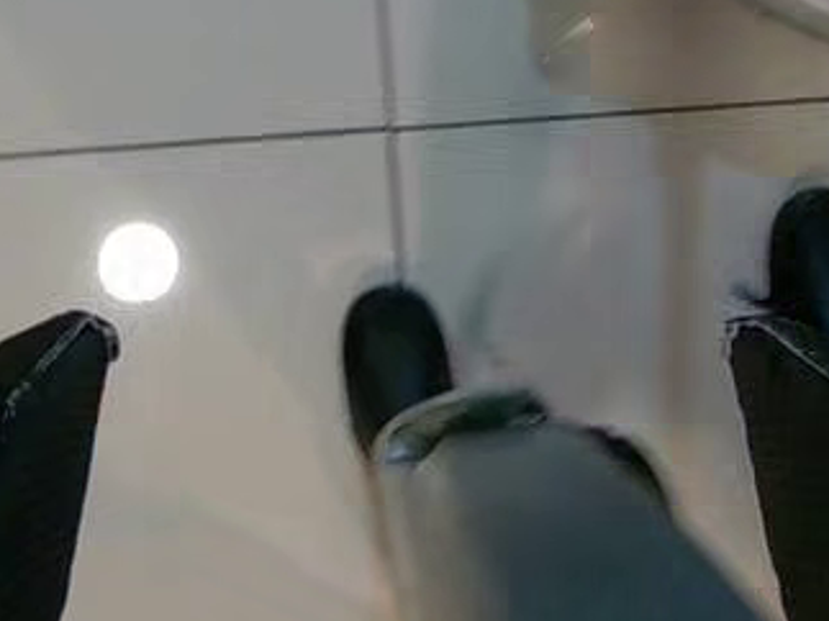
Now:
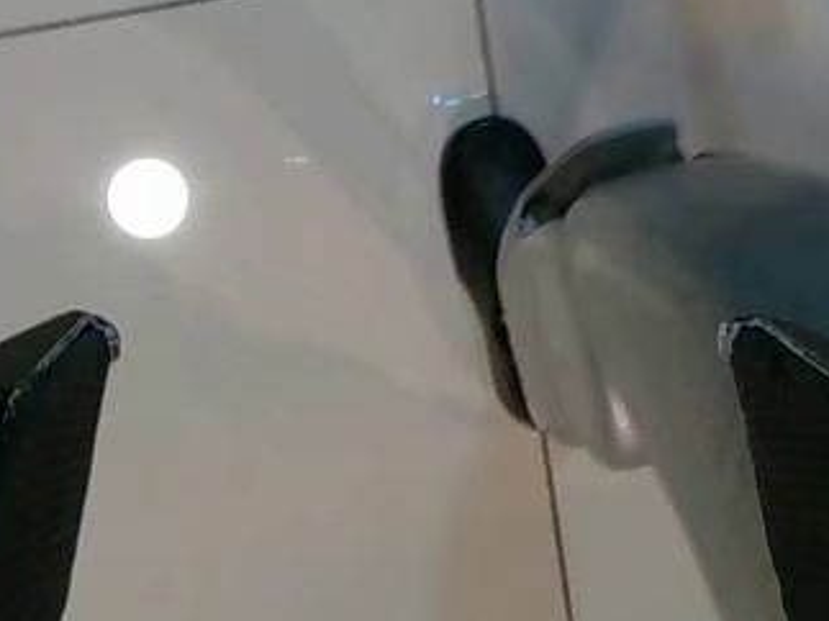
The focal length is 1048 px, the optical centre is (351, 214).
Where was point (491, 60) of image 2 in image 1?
[400, 230]
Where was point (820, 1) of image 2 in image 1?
[720, 205]
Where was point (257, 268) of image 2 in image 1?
[161, 406]
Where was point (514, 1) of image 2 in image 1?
[428, 177]
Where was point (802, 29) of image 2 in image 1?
[701, 230]
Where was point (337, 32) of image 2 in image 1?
[258, 190]
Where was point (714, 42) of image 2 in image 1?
[616, 234]
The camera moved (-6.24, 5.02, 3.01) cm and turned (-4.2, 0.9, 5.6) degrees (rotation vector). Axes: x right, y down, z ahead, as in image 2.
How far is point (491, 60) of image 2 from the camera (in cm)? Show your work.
In image 1: (400, 230)
Lens distortion: small
With the camera's turn undone = (400, 230) rotated by (4.2, -0.9, -5.6) degrees = (381, 149)
Shift in x = 381 − 491 = -110 px
Pixels from centre = 381 − 351 = 30 px
Depth = (focal length × move right − pixels from centre × move ahead) ÷ shift = (1048 × (-6.24) − 30 × 3.01) ÷ (-110) = (-6539.52 − 90.3) ÷ (-110) = -6629.82 ÷ (-110) = 60.3 cm
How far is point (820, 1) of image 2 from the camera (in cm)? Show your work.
In image 1: (720, 205)
Lens distortion: small
With the camera's turn undone = (720, 205) rotated by (4.2, -0.9, -5.6) degrees = (697, 93)
Shift in x = 697 − 820 = -123 px
Pixels from centre = 697 − 351 = 346 px
Depth = (focal length × move right − pixels from centre × move ahead) ÷ shift = (1048 × (-6.24) − 346 × 3.01) ÷ (-123) = (-6539.52 − 1041.46) ÷ (-123) = -7580.98 ÷ (-123) = 61.6 cm
